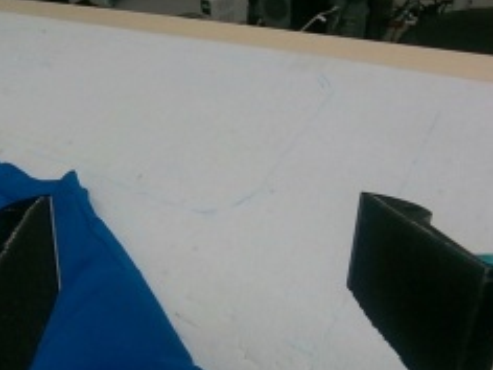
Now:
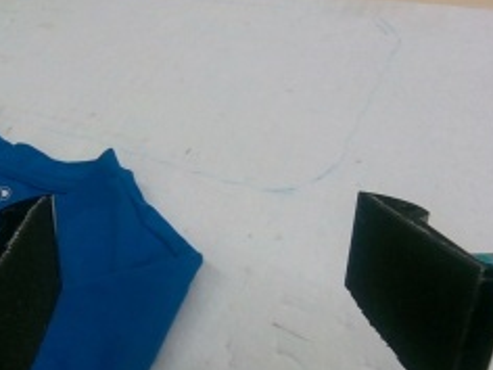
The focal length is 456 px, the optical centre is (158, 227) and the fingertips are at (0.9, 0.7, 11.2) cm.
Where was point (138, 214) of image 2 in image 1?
[88, 224]
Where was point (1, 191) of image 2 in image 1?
out of view
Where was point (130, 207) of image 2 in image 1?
[81, 219]
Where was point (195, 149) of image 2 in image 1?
[145, 174]
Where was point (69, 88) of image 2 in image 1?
[55, 119]
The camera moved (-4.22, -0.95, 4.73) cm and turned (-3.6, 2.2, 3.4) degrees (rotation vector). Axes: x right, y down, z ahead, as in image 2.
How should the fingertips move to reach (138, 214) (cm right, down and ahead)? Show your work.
Same point in image 1: (88, 224)
Lens distortion: small
Without the rotation = (88, 224) rotated by (3.6, -2.2, -3.4) degrees = (69, 200)
Parallax in x = 69 - 138 = -69 px
Pixels from centre = 69 - 158 = -89 px
Depth = (focal length · move right - pixels from centre · move ahead) / parallax = (456 · (-4.22) - (-89) · 4.73) / (-69) = (-1924.32 - (-420.97)) / (-69) = -1503.35 / (-69) = 21.8 cm
Right of the camera = (x - centre x) · depth / focal length = (138 - 158) · 21.8 / 456 = -1.0 cm
Down from the camera = (y - centre y) · depth / focal length = (214 - 227) · 21.8 / 456 = -0.6 cm
Offset = (right, down, depth) - fingertips = (-1.0, -0.6, 21.8) - (0.9, 0.7, 11.2) = (-1.9, -1.3, 10.6) cm
Between the fingers? no
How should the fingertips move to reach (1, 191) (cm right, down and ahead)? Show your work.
Same point in image 1: out of view, so can't triangulate
Depth ≈ 24.6 cm
Right of the camera = (x - centre x) · depth / focal length = (1 - 158) · 24.6 / 456 = -8.5 cm
Down from the camera = (y - centre y) · depth / focal length = (191 - 227) · 24.6 / 456 = -1.9 cm
Offset = (right, down, depth) - fingertips = (-8.5, -1.9, 24.6) - (0.9, 0.7, 11.2) = (-9.4, -2.6, 13.4) cm
Between the fingers? no
